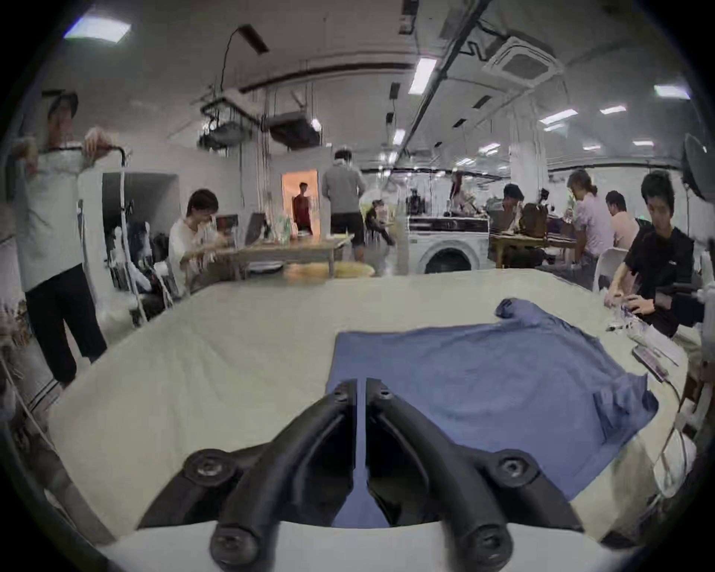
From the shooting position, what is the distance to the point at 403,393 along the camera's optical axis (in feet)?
1.058

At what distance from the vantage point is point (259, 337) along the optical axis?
51.0cm

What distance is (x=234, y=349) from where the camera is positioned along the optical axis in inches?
17.72

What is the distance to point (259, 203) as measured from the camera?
5.187m

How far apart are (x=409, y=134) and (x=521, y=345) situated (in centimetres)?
769.9

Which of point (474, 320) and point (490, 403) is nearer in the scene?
point (490, 403)

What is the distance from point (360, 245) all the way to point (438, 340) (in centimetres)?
233.5

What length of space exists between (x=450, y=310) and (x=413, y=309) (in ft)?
0.377

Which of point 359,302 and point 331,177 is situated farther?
point 331,177

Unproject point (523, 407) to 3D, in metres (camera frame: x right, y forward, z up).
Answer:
(0.269, 0.237, -0.197)

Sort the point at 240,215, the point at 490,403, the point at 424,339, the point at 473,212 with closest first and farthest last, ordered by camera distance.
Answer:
the point at 490,403 < the point at 424,339 < the point at 473,212 < the point at 240,215

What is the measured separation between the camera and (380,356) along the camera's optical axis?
1.389ft

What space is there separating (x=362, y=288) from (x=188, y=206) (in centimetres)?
132.9

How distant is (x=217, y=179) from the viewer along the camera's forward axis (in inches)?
166.17

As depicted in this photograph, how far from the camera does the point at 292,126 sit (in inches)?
154.53

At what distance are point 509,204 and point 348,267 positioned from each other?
195.8 cm

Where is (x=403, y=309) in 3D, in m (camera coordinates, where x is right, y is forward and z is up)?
(0.143, 0.651, -0.071)

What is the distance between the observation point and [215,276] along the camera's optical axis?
1320mm

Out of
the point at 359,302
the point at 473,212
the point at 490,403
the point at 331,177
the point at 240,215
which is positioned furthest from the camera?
the point at 240,215

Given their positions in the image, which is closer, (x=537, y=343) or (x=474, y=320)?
(x=537, y=343)

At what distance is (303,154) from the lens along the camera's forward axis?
533.0 centimetres

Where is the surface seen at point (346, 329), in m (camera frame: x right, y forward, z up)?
(-0.029, 0.548, -0.111)

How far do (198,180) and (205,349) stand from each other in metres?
5.258
